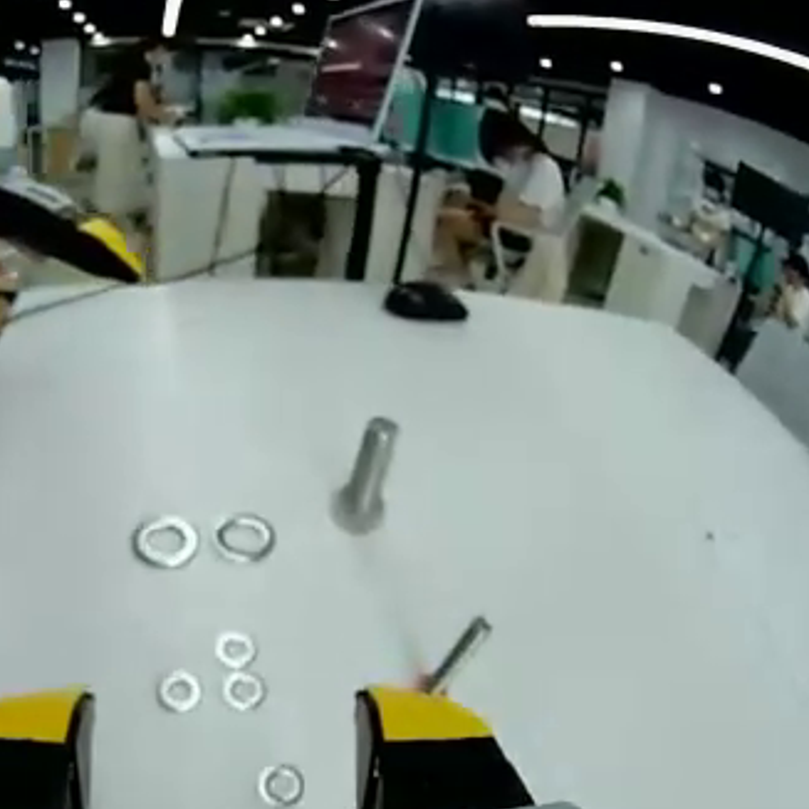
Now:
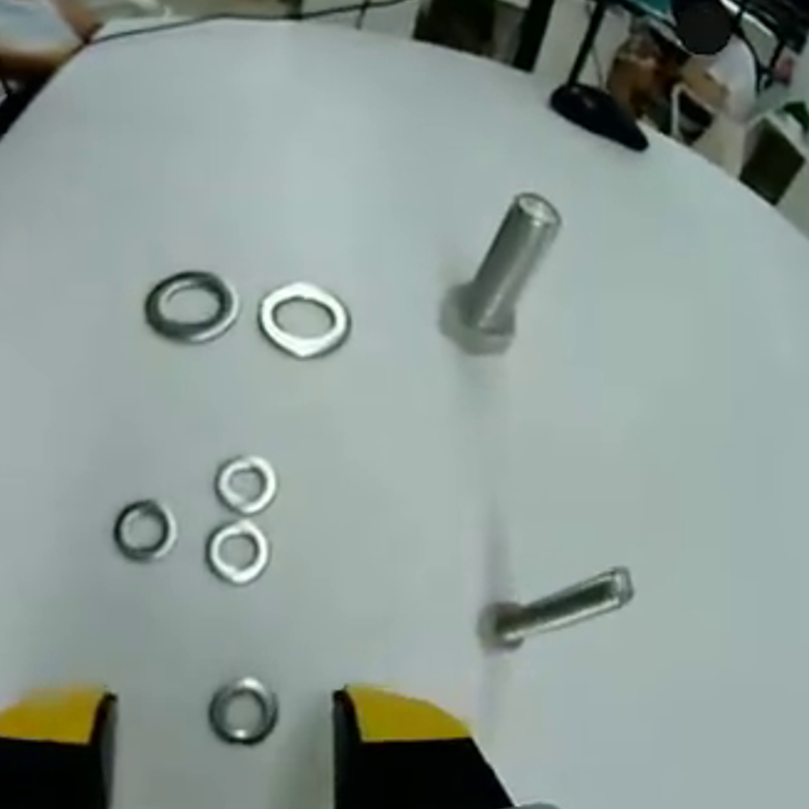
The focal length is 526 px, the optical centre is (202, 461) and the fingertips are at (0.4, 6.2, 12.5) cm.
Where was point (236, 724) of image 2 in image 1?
[271, 797]
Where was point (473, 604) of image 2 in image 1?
[408, 681]
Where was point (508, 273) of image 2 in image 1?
[371, 474]
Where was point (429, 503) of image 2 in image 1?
[356, 632]
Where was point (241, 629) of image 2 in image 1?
[259, 736]
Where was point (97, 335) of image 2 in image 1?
[98, 571]
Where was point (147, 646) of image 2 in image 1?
[199, 763]
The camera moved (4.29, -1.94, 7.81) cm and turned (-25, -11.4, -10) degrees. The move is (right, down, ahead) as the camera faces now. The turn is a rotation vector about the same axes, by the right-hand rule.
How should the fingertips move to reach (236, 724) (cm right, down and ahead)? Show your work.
Match in image 1: (271, 797)
Lens distortion: too large to triangulate
Estimated depth ≈ 13.3 cm
Right of the camera ≈ 1.0 cm
Down from the camera ≈ 7.3 cm
Offset = (right, down, depth) − fingertips = (1.0, 7.3, 13.3) − (0.4, 6.2, 12.5) = (0.6, 1.1, 0.8) cm
Would the fingertips close on that exact spot? maybe
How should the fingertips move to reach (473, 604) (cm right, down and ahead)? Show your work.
Match in image 1: (408, 681)
Lens distortion: too large to triangulate
Estimated depth ≈ 14.4 cm
Right of the camera ≈ 8.4 cm
Down from the camera ≈ 4.5 cm
Offset = (right, down, depth) − fingertips = (8.4, 4.5, 14.4) − (0.4, 6.2, 12.5) = (8.0, -1.7, 1.9) cm
Would the fingertips close on that exact spot? no
